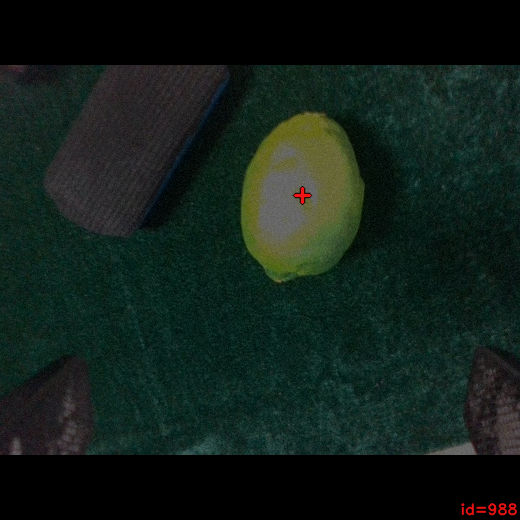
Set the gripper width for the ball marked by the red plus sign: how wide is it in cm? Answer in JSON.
{"answer_cm": 6.1}
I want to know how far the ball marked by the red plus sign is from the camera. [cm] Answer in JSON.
{"answer_cm": 23.2}
